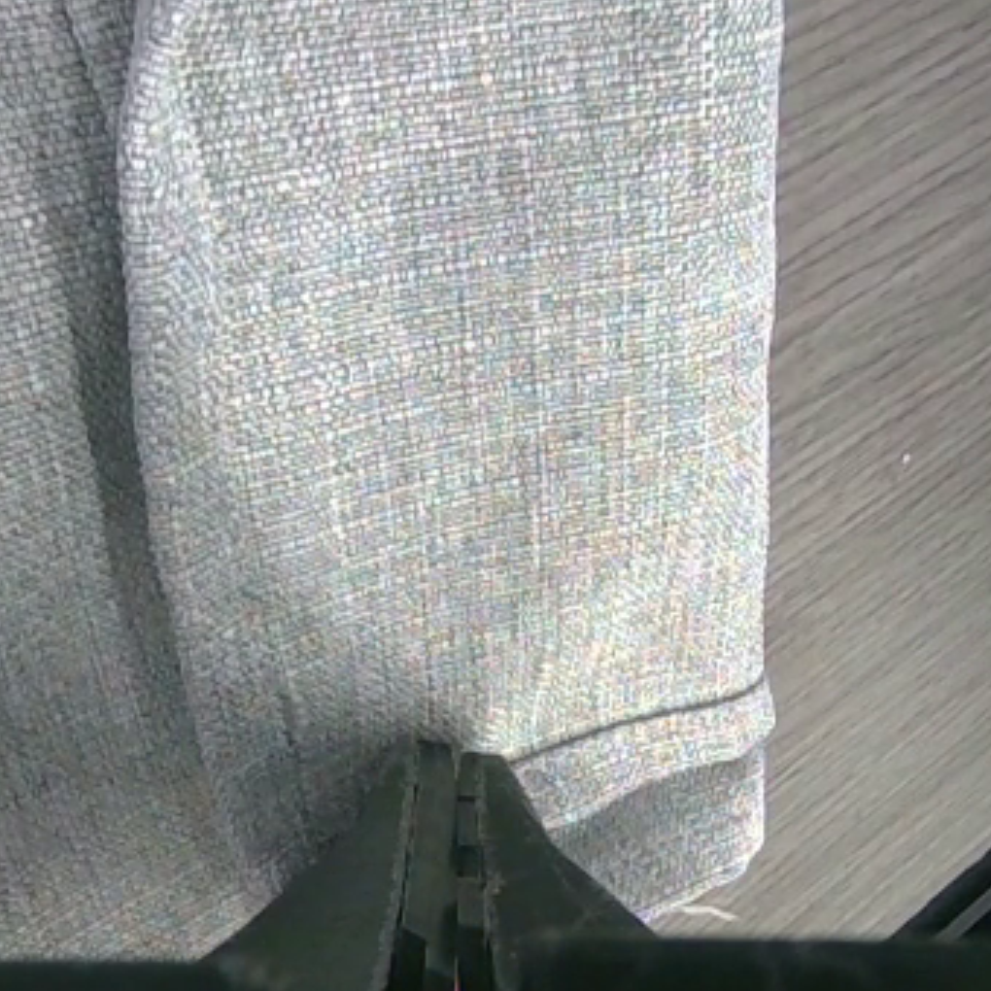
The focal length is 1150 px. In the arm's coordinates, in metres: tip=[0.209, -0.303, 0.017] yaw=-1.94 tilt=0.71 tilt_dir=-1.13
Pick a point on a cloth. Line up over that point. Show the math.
Cloth: at (138, 377)
Where the gripper would land: (421, 749)
Offset right in the image ≈ -0.035 m
Offset up in the image ≈ 0.054 m
Image right, in the arm's axes = (cos(yaw), sin(yaw)) = (cos(-1.94), sin(-1.94)) = (-0.361, -0.933)
Image up, in the arm's axes = (-sin(yaw), cos(yaw)) = (0.933, -0.361)
Move = offset right × image right + offset up × image up = -0.035 × (-0.361, -0.933) + 0.054 × (0.933, -0.361) = (0.063, 0.013) m
New position = tip + move = (0.209, -0.303) + (0.063, 0.013) = (0.272, -0.290) m
Distance to move = √(0.063² + 0.013²) = 0.064 m
Lined up to begin with (within 0.02 m)? 0.064 ≥ 0.02, so no
